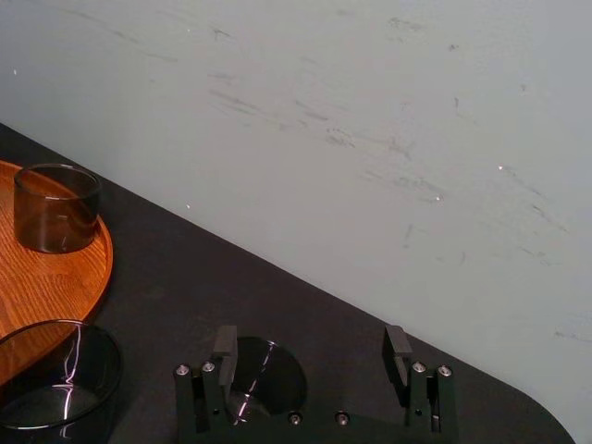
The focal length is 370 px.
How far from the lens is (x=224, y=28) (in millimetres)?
382

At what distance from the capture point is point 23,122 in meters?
0.508

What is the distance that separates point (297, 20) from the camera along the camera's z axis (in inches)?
14.13

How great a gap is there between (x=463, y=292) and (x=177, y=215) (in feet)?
1.150

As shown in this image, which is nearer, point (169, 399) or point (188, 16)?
point (169, 399)

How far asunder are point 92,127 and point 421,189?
41.9 cm

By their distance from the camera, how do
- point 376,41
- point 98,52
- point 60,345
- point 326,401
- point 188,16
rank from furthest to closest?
1. point 98,52
2. point 188,16
3. point 376,41
4. point 326,401
5. point 60,345

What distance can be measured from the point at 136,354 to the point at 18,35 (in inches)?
17.97

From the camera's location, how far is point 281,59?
0.375 metres

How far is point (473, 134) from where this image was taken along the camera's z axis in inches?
13.59

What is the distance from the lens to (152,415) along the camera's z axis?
0.238 metres

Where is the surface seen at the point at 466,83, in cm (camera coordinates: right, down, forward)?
(15.5, -13.3, 33.3)

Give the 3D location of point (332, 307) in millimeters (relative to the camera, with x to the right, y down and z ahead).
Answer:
(39, 90, 410)

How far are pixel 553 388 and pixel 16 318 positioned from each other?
0.518m

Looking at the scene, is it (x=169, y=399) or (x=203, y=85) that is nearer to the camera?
(x=169, y=399)

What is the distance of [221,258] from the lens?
41.7cm

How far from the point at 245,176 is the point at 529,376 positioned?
0.395m

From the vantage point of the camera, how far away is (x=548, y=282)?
368mm

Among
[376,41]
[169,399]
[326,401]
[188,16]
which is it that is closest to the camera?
[169,399]

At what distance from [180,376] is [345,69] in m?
0.318

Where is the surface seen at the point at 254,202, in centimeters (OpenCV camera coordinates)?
(-5.2, -3.1, 43.7)

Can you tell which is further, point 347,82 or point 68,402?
point 347,82

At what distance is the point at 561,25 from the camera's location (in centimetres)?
30.0
